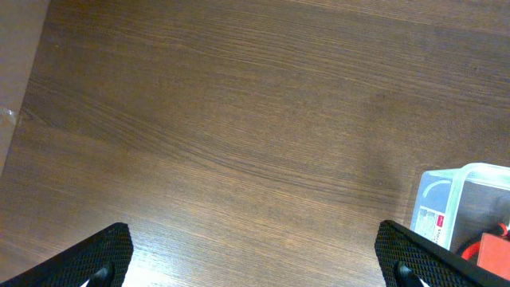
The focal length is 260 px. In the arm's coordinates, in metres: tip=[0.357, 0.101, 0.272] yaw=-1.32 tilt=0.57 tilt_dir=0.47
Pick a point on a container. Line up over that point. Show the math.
Container: pixel (450, 198)
Going straight down, the gripper lands at: (281, 186)
Gap right in the image ≈ 0.172 m
Gap up in the image ≈ -0.004 m
Image right, in the arm's axes = (cos(yaw), sin(yaw)) = (cos(-1.32), sin(-1.32)) = (0.248, -0.969)
Image up, in the arm's axes = (-sin(yaw), cos(yaw)) = (0.969, 0.248)
Move = gap right * image right + gap up * image up = 0.172 * (0.248, -0.969) + (-0.004) * (0.969, 0.248) = (0.039, -0.168) m
Goal = tip + move = (0.357, 0.101) + (0.039, -0.168) = (0.396, -0.067) m
Distance to move = sqrt(0.039^2 + (-0.168)^2) = 0.172 m
Lined up before the move (within 0.02 m)? 0.172 >= 0.02, so no
